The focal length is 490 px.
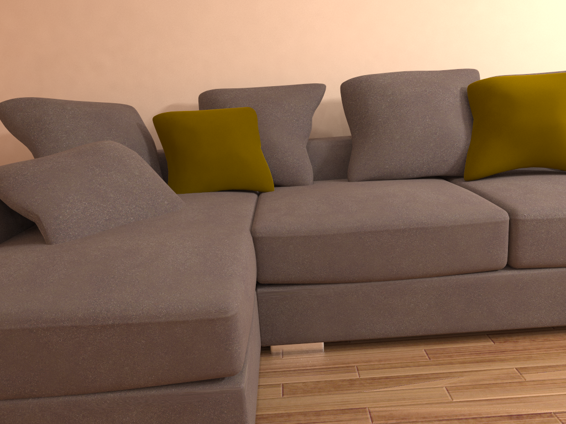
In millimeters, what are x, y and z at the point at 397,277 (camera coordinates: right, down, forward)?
(447, 257, 1911)

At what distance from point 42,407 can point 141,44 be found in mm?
2383

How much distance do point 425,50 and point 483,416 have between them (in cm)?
229

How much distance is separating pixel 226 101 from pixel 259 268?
1.25 meters

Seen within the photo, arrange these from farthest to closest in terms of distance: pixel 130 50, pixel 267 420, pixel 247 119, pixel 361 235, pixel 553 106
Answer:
pixel 130 50
pixel 247 119
pixel 553 106
pixel 361 235
pixel 267 420

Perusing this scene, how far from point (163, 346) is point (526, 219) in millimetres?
1405

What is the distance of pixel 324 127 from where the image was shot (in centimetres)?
321

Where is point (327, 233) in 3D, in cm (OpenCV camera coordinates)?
(17, 8, 186)

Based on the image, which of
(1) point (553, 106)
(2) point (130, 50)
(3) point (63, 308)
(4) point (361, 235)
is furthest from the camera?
(2) point (130, 50)

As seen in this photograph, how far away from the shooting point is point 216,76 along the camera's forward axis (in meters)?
3.13

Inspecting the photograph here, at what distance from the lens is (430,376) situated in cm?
179

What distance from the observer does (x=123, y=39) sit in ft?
10.1

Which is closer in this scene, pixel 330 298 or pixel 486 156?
pixel 330 298

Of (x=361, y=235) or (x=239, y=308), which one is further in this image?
(x=361, y=235)

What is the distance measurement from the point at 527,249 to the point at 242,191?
4.48 feet

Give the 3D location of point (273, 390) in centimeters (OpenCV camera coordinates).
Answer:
(-3, 65, 178)

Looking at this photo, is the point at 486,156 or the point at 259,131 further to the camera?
the point at 259,131

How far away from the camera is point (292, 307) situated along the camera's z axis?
6.37ft

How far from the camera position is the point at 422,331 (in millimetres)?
1970

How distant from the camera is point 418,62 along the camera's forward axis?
3114 millimetres

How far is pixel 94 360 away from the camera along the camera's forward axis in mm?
1272

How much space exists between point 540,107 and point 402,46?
1.08 metres

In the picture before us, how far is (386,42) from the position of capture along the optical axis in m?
3.09
